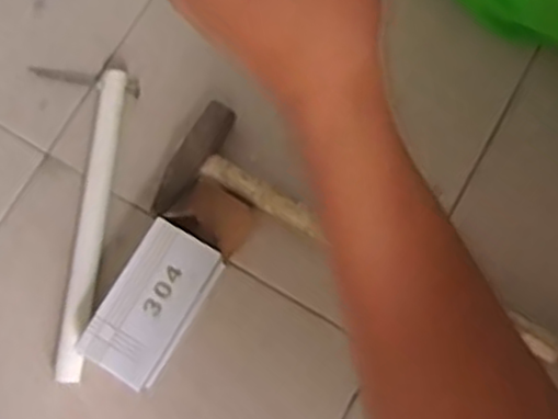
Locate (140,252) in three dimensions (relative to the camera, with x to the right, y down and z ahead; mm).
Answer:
(-97, 30, 569)

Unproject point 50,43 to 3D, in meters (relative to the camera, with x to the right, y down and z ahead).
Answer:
(-0.187, -0.136, 0.650)

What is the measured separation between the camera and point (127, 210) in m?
0.636

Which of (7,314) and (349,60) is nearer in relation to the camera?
(349,60)

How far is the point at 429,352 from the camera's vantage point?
31.9cm

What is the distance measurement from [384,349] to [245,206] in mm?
314

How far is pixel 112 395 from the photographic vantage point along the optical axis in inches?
23.63

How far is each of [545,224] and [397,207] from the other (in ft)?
1.152

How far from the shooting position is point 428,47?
2.160 ft

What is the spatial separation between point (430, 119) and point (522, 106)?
0.081 meters

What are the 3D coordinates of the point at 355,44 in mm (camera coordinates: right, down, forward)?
(30, -65, 316)

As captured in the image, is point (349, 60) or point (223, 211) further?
point (223, 211)

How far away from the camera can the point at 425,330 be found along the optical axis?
1.052 feet

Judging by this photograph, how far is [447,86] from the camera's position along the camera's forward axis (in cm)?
65.4

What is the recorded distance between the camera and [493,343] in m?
0.330

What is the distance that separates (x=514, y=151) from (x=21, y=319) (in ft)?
1.331

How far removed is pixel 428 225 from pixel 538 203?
34.5 cm

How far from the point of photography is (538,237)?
635 millimetres

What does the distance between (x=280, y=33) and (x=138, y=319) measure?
12.04 inches

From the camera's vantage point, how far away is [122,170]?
0.633 meters

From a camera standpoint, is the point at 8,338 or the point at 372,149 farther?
the point at 8,338
